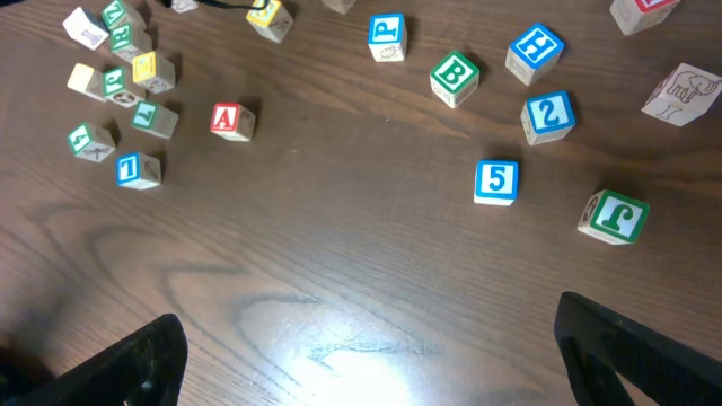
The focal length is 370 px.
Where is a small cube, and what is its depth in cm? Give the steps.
Position in the image: (455, 73)
Opposite edges: (439, 63), (469, 94)
Size in the image = √((469 - 439)² + (94 - 63)²) = 43 px
True size ≈ 3.6 cm
Depth = focal length · true size / size in the image = 370 · 3.6 / 43 = 31.0 cm
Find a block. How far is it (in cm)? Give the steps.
Position in the image: (615, 213)
Opposite edges: (604, 240), (623, 195)
Size in the image = √((623 - 604)² + (240 - 195)²) = 49 px
True size ≈ 3.4 cm
Depth = focal length · true size / size in the image = 370 · 3.4 / 49 = 25.7 cm
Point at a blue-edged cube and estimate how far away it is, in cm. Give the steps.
Position in the image: (498, 173)
Opposite edges: (475, 181), (516, 184)
Size in the image = √((516 - 475)² + (184 - 181)²) = 41 px
True size ≈ 3.0 cm
Depth = focal length · true size / size in the image = 370 · 3.0 / 41 = 27.1 cm
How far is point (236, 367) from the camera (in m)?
0.345
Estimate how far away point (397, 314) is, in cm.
31.2
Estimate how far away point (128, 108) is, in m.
0.435
